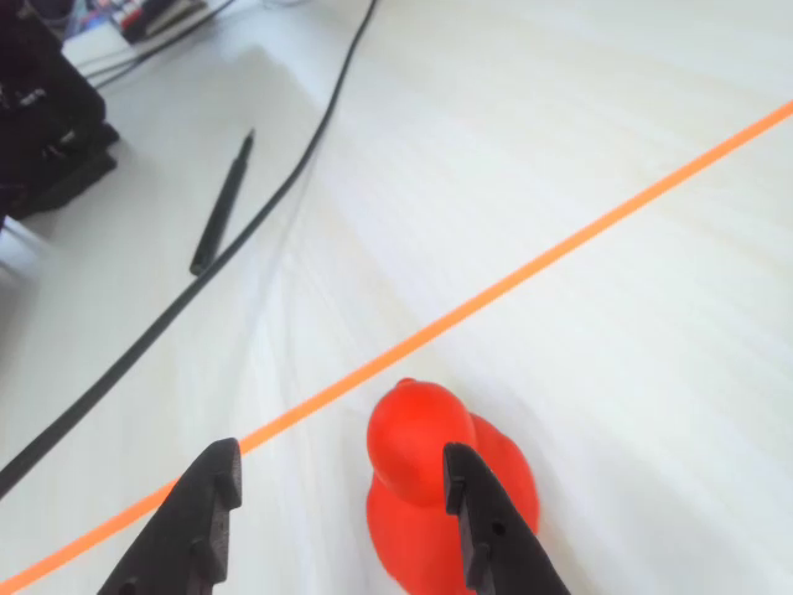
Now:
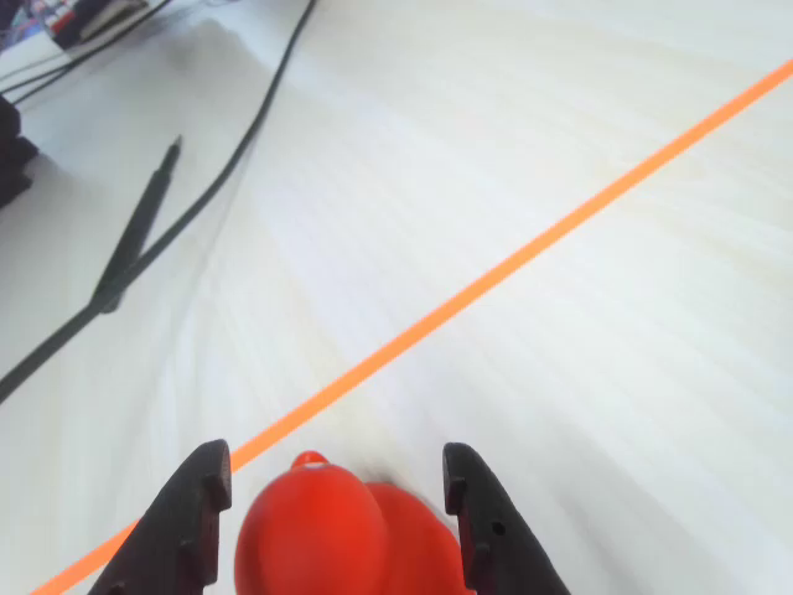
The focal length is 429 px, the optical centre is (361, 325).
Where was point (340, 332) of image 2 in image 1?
[412, 298]
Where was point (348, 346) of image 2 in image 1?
[420, 308]
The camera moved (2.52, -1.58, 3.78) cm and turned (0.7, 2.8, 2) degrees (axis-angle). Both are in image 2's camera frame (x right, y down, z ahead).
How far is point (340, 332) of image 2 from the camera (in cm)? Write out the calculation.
Same point in image 1: (412, 298)
Lens distortion: small
Without the rotation = (412, 298) rotated by (-0.7, -2.8, -2) degrees = (390, 302)
Parallax in x = 390 - 340 = 50 px
Pixels from centre = 390 - 361 = 29 px
Depth = (focal length * move right - pixels from centre * move ahead) / parallax = (429 * 2.52 - 29 * 3.78) / 50 = (1081.08 - 109.62) / 50 = 971.46 / 50 = 19.4 cm
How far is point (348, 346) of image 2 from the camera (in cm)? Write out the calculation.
Same point in image 1: (420, 308)
Lens distortion: small
Without the rotation = (420, 308) rotated by (-0.7, -2.8, -2) degrees = (398, 312)
Parallax in x = 398 - 348 = 50 px
Pixels from centre = 398 - 361 = 37 px
Depth = (focal length * move right - pixels from centre * move ahead) / parallax = (429 * 2.52 - 37 * 3.78) / 50 = (1081.08 - 139.86) / 50 = 941.22 / 50 = 18.8 cm
